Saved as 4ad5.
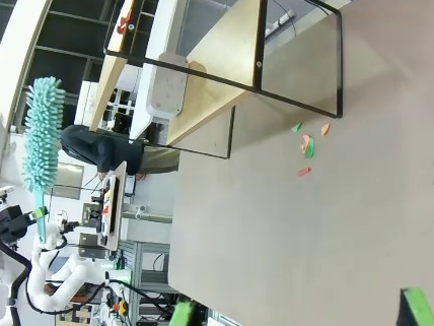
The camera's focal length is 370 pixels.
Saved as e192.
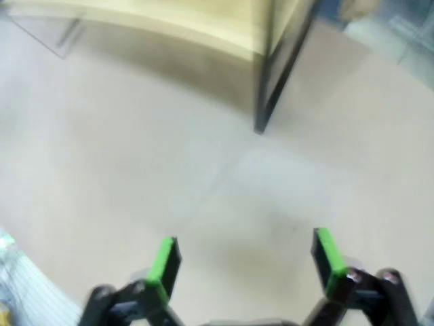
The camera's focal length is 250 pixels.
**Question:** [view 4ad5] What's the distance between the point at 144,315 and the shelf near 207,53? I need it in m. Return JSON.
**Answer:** {"answer_m": 2.265}

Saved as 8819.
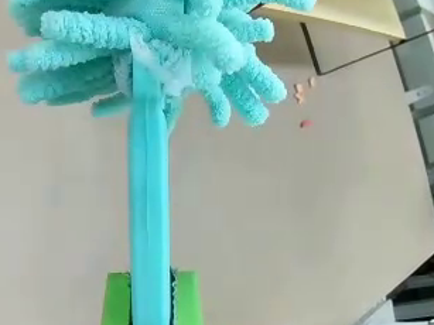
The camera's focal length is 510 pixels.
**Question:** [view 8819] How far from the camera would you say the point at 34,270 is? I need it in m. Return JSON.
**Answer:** {"answer_m": 0.393}

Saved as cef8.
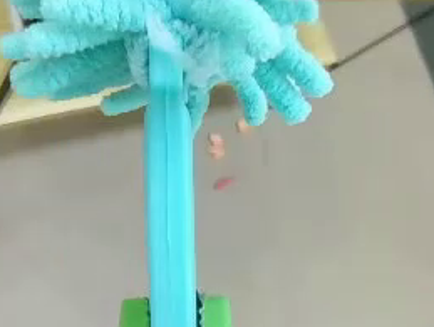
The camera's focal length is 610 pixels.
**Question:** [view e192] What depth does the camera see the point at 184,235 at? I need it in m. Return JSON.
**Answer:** {"answer_m": 0.315}

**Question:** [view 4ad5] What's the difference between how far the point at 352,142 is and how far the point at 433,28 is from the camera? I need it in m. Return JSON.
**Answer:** {"answer_m": 0.118}

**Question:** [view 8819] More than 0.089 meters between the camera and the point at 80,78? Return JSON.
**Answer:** {"answer": true}

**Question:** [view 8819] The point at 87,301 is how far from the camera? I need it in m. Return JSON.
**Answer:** {"answer_m": 0.422}

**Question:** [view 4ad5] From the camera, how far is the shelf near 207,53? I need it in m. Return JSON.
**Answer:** {"answer_m": 0.693}

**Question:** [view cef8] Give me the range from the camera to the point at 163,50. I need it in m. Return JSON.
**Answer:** {"answer_m": 0.117}

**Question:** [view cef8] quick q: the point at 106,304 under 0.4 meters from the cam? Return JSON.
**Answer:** {"answer": false}

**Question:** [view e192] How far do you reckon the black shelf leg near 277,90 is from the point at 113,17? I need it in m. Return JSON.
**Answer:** {"answer_m": 0.227}

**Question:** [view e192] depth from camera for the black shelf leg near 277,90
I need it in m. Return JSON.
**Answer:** {"answer_m": 0.316}

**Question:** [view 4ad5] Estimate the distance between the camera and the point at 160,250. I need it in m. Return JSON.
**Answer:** {"answer_m": 2.798}

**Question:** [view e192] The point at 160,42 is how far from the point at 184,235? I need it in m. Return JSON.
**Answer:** {"answer_m": 0.298}

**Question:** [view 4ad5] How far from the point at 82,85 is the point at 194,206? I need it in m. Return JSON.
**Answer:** {"answer_m": 4.221}

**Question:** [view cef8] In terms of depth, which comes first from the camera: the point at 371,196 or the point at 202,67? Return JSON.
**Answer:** {"answer": "point at 202,67"}

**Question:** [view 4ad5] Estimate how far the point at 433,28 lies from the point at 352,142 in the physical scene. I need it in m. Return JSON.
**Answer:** {"answer_m": 0.209}

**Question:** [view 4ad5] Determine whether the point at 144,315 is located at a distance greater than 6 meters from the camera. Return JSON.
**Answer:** {"answer": false}

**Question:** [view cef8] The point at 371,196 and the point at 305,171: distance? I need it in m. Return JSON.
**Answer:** {"answer_m": 0.124}

